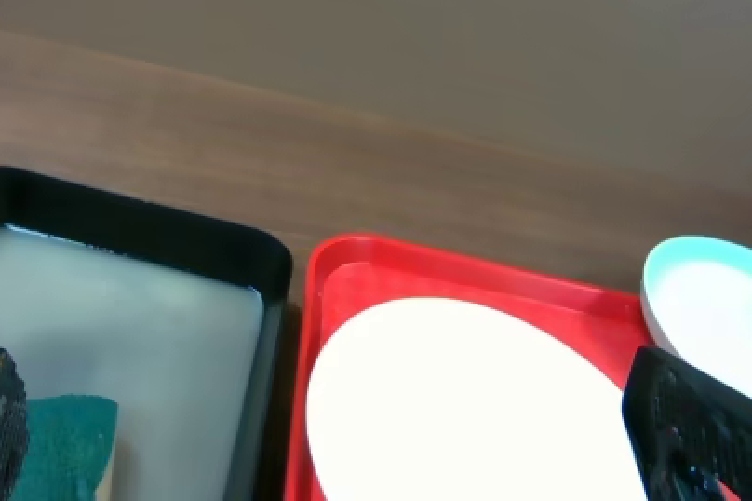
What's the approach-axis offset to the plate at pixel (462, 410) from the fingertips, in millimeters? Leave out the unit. 157
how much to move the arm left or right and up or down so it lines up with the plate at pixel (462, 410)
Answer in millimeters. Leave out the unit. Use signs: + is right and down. +72, +181
